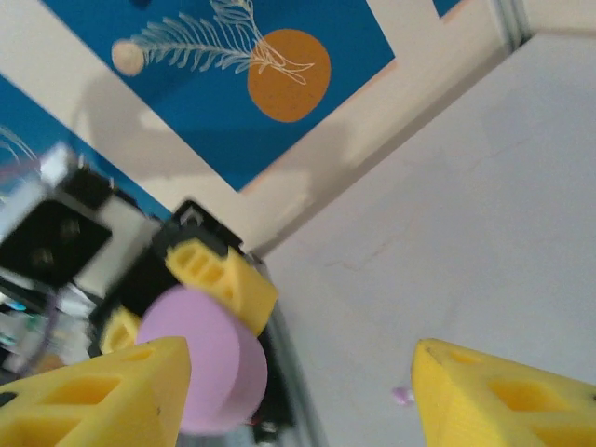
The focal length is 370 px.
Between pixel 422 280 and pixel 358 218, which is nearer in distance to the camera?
pixel 422 280

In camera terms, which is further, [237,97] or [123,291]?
[237,97]

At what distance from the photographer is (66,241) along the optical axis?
16.7 centimetres

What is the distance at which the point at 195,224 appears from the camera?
0.19 metres

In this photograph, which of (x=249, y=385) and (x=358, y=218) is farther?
(x=358, y=218)

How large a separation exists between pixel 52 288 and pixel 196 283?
70 mm

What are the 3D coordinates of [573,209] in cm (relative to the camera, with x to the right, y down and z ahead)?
(34.2, -1.6, 44.4)

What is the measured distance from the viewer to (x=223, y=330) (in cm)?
13.1

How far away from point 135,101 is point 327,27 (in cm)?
36.1

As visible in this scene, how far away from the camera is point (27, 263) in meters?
0.16

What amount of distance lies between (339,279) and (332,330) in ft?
0.29

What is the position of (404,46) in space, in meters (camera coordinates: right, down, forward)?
(0.212, -0.341, 0.702)

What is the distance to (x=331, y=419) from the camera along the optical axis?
0.47 meters

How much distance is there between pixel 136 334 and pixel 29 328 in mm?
1065

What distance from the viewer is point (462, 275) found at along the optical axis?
0.48 meters

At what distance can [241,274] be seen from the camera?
15.8cm

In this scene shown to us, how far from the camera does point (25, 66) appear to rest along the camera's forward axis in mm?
557

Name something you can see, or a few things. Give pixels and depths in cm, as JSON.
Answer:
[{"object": "case", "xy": [209, 373], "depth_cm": 12.4}]
